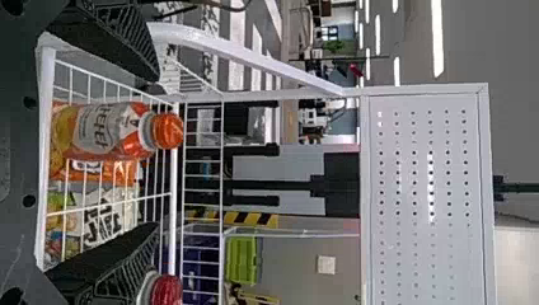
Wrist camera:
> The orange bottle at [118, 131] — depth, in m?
0.27
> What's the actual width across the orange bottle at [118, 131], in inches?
2
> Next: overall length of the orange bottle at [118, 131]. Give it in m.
0.14
